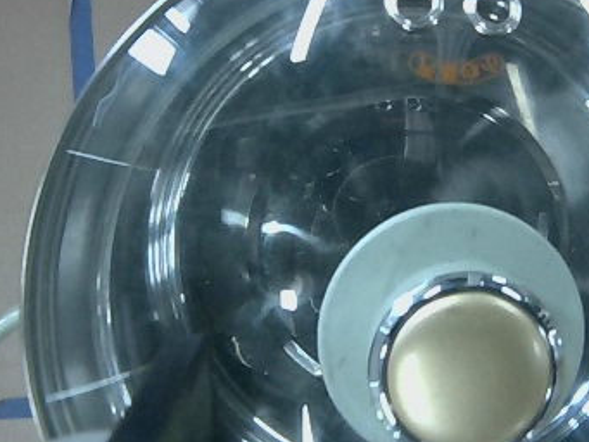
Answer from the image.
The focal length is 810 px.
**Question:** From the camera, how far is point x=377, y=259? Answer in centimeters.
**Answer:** 19.9 cm

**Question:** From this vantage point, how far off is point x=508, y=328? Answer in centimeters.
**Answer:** 17.7 cm

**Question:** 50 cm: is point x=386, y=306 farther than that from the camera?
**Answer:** nope

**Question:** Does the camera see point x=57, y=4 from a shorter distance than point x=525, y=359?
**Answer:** nope

